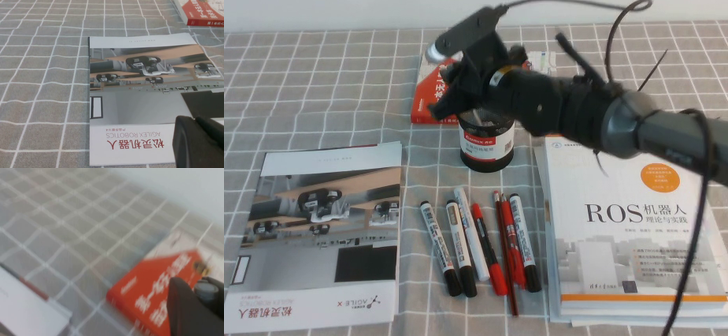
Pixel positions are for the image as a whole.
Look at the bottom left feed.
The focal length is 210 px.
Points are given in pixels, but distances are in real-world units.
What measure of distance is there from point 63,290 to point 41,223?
0.133m

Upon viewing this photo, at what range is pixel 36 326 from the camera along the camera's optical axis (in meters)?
0.232

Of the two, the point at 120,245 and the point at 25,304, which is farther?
the point at 120,245

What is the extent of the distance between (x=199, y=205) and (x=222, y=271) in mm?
160

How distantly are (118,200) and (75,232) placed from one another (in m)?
0.127

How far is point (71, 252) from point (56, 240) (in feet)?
0.111

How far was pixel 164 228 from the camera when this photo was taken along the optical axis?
0.375m

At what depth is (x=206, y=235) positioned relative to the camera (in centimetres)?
37.5

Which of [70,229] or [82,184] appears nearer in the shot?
[70,229]

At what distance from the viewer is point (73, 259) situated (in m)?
0.303

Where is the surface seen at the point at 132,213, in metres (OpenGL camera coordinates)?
(0.043, 0.075, -0.391)

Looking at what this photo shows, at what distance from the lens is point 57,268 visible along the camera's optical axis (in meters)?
0.288

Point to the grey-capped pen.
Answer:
(206, 291)

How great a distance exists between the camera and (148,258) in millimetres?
302

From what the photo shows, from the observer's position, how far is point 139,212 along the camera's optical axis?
398 millimetres

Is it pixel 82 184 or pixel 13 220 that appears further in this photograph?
pixel 82 184

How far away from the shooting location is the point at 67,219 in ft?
1.178

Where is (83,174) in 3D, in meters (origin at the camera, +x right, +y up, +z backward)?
(-0.057, 0.175, -0.465)
